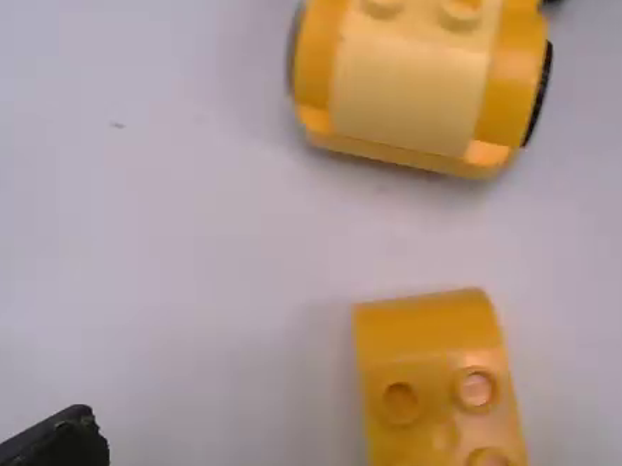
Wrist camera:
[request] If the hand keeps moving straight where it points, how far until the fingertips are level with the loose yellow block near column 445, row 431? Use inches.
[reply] 0.4
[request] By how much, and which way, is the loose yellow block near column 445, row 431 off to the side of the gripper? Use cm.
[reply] 1.6 right
